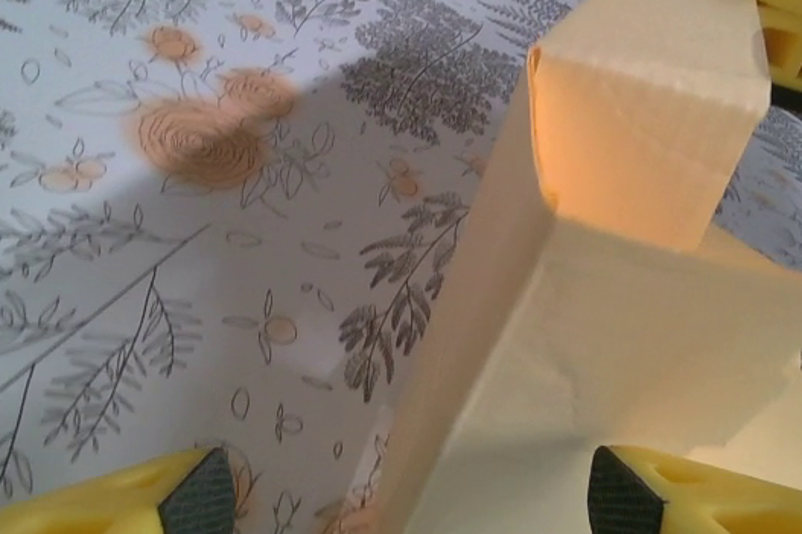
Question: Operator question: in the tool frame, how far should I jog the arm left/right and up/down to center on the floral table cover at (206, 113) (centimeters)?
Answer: 7.2 centimeters left / 2.6 centimeters up

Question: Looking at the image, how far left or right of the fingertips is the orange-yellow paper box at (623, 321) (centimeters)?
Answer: 2.7 centimeters right

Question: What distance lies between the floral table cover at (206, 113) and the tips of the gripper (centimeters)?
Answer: 16.5 centimeters

